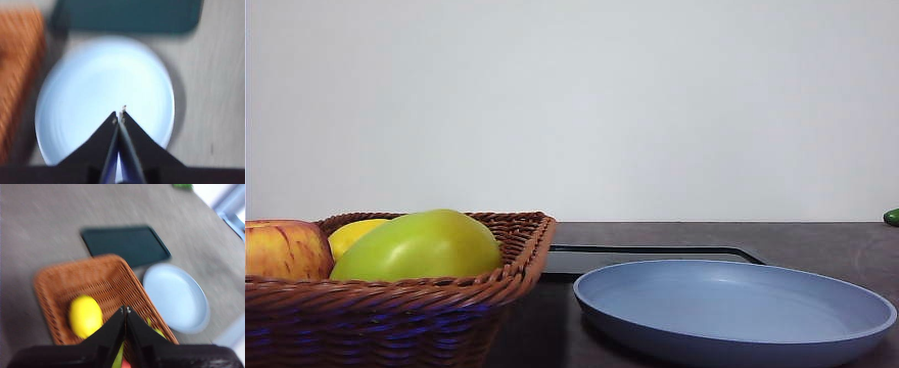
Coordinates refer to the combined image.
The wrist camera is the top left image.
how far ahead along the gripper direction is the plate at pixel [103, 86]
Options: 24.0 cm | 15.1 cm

24.0 cm

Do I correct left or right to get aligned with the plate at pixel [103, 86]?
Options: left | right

left

